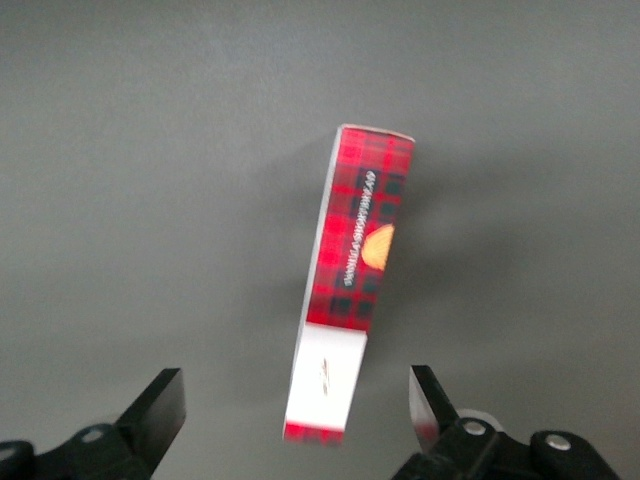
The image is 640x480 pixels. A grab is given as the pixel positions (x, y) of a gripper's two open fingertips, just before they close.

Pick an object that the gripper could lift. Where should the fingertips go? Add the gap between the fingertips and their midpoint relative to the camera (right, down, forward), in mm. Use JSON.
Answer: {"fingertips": [[295, 279], [383, 295]], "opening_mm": 64, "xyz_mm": [12, 30, 278]}

